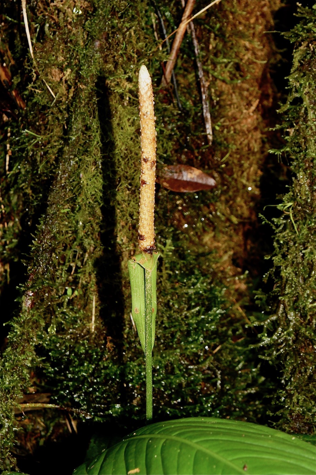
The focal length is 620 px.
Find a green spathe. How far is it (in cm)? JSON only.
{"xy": [139, 292], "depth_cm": 38.1}
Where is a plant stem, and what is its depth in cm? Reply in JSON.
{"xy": [149, 343], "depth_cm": 38.2}
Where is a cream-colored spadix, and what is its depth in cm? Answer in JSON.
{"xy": [146, 162], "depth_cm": 34.5}
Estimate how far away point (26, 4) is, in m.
0.489
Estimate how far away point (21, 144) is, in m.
0.517
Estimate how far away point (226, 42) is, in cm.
52.0
